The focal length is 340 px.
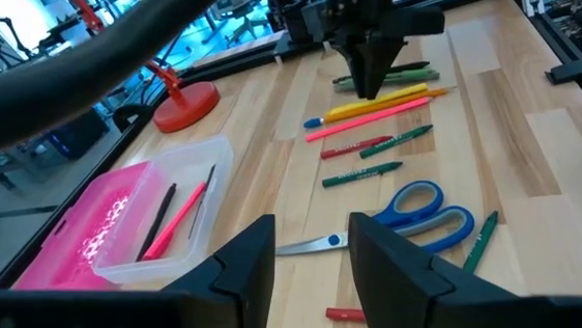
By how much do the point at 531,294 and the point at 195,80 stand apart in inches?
29.92

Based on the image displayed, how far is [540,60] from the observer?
0.404m

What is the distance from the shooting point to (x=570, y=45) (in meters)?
0.406

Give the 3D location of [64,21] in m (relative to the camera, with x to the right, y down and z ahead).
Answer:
(-2.445, -1.539, 3.554)

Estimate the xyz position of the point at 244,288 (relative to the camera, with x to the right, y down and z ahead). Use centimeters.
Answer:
(-0.9, 2.3, 6.2)

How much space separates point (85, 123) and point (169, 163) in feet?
11.343

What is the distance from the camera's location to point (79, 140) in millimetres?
3297

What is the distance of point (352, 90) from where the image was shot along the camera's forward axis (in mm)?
516

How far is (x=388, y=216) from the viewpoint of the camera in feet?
1.001

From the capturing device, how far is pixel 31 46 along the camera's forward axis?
11.923 ft

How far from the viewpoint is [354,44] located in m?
0.434

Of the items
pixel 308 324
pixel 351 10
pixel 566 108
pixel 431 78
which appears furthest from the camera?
pixel 431 78

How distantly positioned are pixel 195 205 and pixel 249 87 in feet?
1.049

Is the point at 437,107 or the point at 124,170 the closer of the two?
the point at 437,107

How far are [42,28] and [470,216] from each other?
4.814 metres

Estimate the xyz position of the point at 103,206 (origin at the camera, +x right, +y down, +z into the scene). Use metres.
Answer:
(-0.306, 0.068, 0.534)

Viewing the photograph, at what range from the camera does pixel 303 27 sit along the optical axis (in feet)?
2.208

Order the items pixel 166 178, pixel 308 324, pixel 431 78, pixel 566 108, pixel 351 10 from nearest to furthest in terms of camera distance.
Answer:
pixel 308 324 → pixel 566 108 → pixel 351 10 → pixel 431 78 → pixel 166 178

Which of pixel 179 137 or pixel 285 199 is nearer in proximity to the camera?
pixel 285 199

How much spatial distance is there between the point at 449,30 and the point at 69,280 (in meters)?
0.664

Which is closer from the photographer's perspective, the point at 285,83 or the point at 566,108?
the point at 566,108

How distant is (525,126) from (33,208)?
11.520 feet

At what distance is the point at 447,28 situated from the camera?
0.552 meters
